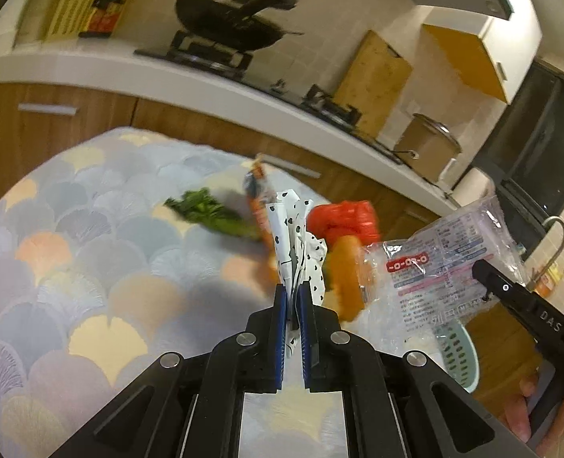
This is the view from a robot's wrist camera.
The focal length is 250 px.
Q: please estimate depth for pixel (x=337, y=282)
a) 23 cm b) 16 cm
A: a)
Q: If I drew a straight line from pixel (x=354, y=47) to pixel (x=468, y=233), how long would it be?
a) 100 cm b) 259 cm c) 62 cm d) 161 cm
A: a)
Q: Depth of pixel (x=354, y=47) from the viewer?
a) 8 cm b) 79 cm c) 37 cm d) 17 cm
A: b)
